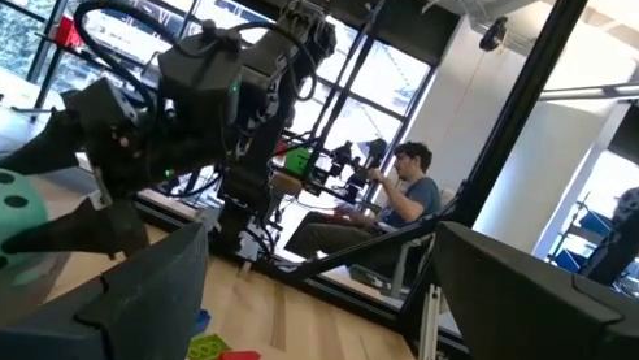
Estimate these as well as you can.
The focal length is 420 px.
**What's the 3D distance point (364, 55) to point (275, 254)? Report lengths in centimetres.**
401.2 centimetres.

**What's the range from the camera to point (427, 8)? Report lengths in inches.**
179.8 inches.

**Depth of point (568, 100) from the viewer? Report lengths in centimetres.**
417.2 centimetres.

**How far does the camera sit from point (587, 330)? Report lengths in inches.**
2.5 inches.

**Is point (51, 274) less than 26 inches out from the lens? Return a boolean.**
True

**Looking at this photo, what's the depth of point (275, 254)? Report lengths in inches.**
30.9 inches.

